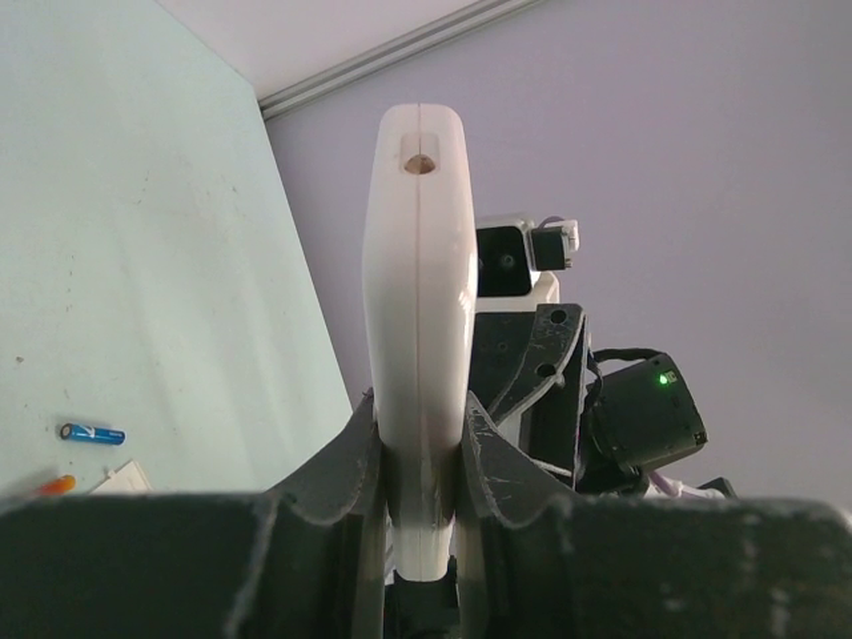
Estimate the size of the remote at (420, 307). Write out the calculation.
Physical span ~ 10.7 cm
Edge pixels: (420, 104), (420, 581)
Span in the image = 581 - 104 = 477 px
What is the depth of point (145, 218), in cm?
49.4
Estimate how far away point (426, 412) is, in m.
0.094
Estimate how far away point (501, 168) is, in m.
0.852
